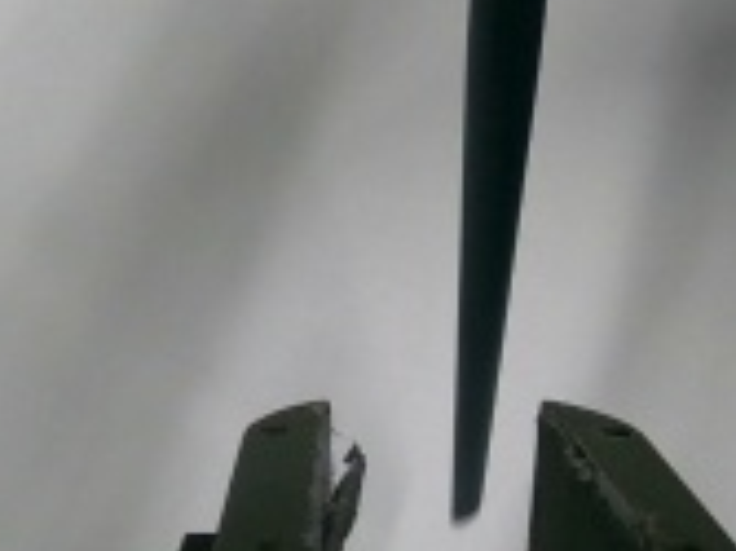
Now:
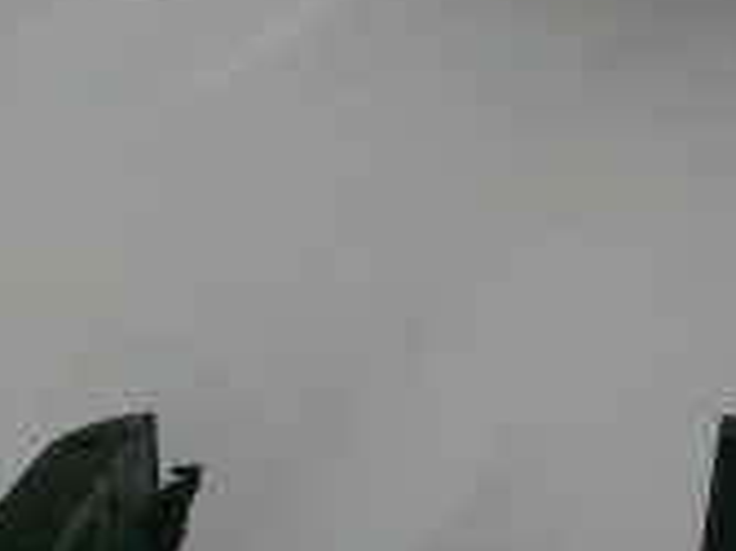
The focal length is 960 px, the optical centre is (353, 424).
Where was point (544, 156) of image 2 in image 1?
[97, 508]
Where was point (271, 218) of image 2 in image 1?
out of view
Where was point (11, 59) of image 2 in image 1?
out of view
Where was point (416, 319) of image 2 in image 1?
out of view
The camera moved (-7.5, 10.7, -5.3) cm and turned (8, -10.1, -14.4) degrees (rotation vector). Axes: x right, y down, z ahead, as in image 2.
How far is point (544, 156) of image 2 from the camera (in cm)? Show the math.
Same point in image 1: (97, 508)
Lens distortion: small
With the camera's turn undone = (97, 508) rotated by (-8, 10.1, 14.4) degrees = (238, 594)
Parallax in y = 594 - 156 = 438 px
Pixels from centre = 594 - 424 = 170 px
Depth = (focal length · move down - pixels from centre · move ahead) / parallax = (960 · 10.7 - 170 · (-5.3)) / 438 = (10272 - (-901)) / 438 = 11173 / 438 = 25.5 cm
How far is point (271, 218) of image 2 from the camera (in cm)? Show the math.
Same point in image 1: out of view, so can't triangulate
Estimated depth ≈ 23.8 cm
